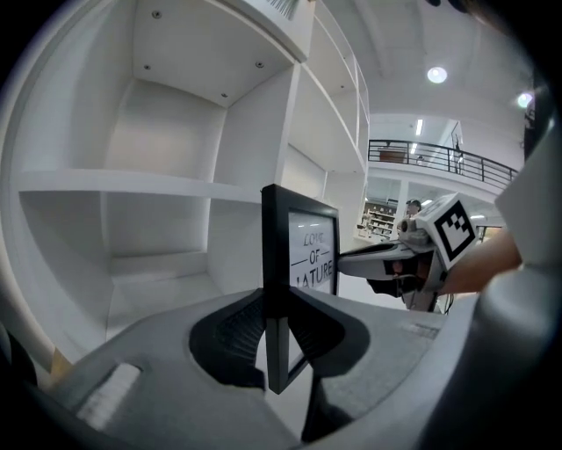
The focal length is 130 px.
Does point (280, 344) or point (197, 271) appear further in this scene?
point (197, 271)

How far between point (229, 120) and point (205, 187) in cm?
27.6

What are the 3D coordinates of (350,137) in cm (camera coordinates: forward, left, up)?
(37.6, -24.3, 29.1)

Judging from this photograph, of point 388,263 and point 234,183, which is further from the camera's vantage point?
point 234,183

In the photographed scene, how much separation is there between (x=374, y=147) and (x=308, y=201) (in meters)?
5.04

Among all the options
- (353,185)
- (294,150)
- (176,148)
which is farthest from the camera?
(353,185)

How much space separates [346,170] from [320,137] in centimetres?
38.7

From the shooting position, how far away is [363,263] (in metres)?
0.15

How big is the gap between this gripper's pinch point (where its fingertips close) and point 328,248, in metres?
0.07

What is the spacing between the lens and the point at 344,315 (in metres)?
0.06

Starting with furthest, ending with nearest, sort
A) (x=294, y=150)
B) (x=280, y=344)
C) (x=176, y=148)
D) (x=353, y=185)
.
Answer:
(x=353, y=185) → (x=294, y=150) → (x=176, y=148) → (x=280, y=344)

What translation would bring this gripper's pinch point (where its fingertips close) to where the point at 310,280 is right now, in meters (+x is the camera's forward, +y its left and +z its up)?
(0.018, -0.024, -0.007)

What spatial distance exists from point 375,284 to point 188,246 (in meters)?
0.42

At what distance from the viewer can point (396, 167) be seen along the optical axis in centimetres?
276.7

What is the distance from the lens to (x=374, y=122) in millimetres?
3481

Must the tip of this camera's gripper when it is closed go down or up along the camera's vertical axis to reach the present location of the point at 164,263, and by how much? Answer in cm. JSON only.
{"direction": "down", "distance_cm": 5.1}

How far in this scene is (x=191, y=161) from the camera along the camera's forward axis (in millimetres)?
274

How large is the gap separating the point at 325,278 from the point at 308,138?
19.15 inches

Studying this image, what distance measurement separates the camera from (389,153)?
3.06 m

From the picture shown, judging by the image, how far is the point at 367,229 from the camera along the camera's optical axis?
1479 millimetres

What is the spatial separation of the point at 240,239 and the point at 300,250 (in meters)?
0.15

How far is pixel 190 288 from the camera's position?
0.28 m

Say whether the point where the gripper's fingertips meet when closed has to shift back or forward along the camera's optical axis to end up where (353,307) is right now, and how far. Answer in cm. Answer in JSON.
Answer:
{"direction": "back", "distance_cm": 4.3}

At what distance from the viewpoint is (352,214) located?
70.1 centimetres

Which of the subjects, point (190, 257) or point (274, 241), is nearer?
point (274, 241)

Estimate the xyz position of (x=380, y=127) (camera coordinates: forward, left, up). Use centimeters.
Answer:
(343.0, -360.5, 341.8)

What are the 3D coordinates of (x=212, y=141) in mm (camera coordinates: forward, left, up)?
(294, 175, 213)
